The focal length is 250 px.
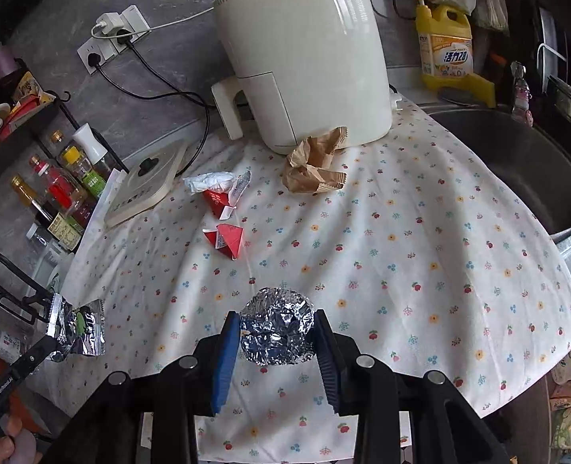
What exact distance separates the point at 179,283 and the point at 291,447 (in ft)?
0.642

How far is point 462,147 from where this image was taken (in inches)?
9.53

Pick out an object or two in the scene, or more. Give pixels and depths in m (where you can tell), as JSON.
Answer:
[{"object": "sink", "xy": [521, 167]}, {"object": "foil ball", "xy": [276, 329], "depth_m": 0.107}]

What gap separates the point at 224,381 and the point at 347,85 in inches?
12.09

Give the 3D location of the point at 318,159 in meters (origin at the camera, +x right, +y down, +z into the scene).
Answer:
(0.040, -0.090, 0.291)

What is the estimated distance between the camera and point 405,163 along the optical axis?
0.895 ft

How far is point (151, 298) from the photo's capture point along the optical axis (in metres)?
0.255

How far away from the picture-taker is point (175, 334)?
209mm

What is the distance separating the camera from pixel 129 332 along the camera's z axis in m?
0.231

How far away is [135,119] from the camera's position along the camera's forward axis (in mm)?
460

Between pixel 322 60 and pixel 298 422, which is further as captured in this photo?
pixel 322 60

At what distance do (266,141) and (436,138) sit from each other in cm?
24.4

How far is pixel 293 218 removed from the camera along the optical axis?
0.269m

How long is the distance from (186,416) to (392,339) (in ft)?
0.515

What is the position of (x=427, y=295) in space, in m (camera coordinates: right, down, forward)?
(0.117, 0.049, 0.171)

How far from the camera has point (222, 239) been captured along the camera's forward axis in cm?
27.1

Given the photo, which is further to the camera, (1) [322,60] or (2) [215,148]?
(2) [215,148]
